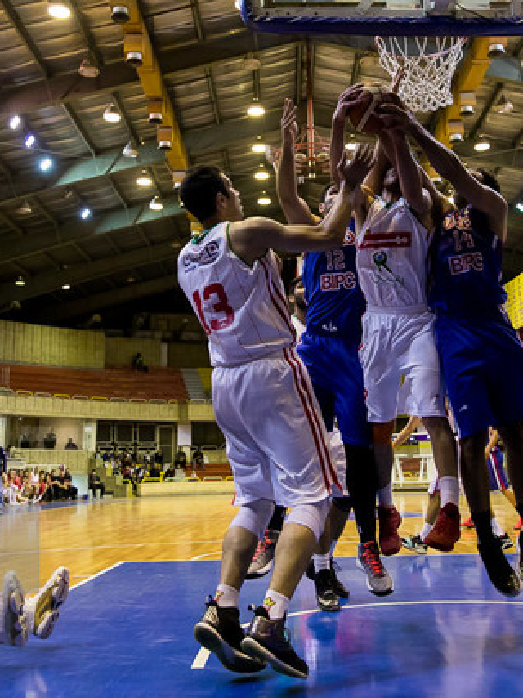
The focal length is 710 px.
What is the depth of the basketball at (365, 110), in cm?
326.8
